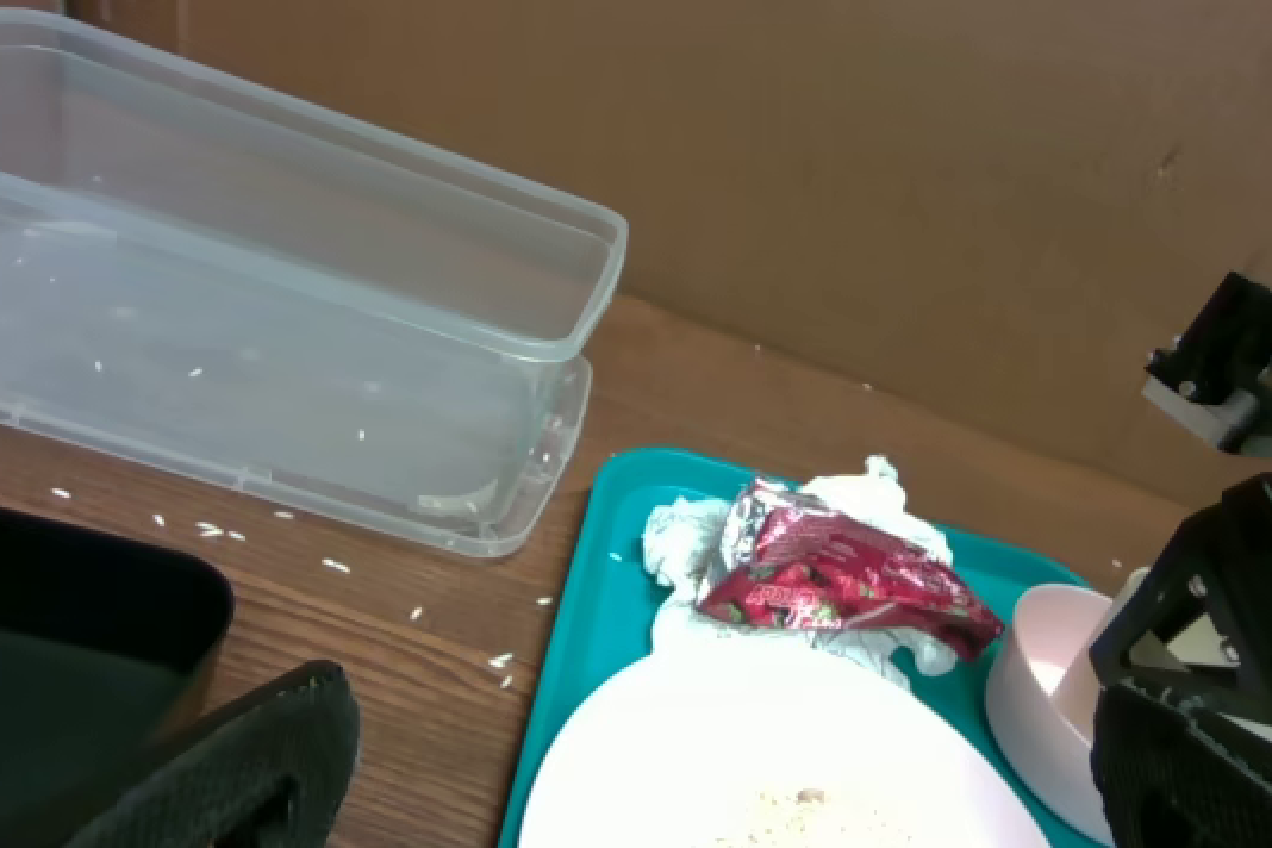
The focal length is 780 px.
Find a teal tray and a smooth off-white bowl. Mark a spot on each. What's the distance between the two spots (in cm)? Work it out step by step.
Teal tray: pixel (613, 596), depth ~ 33.1 cm
Smooth off-white bowl: pixel (1056, 618), depth ~ 34.8 cm
Difference across the image ~ 19.8 cm
Depth difference = 34.8 - 33.1 = 1.7 cm
Straight-line distance = sqrt(difference across the image**2 + depth difference**2) = sqrt(19.8**2 + 1.7**2) = 19.9 cm
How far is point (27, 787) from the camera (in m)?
0.201
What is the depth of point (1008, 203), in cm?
55.1
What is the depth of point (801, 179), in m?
0.558
